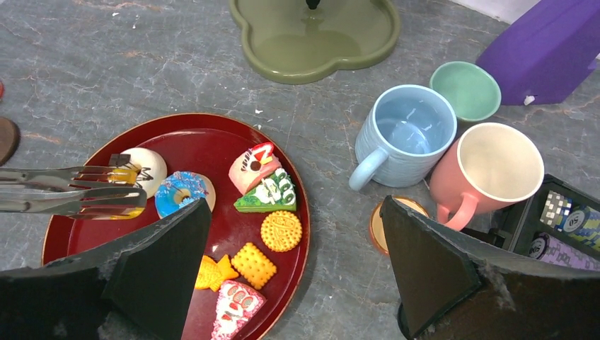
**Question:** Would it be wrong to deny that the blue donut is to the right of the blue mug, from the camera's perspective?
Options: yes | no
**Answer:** no

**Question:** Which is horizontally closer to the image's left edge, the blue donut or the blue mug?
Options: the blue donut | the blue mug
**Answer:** the blue donut

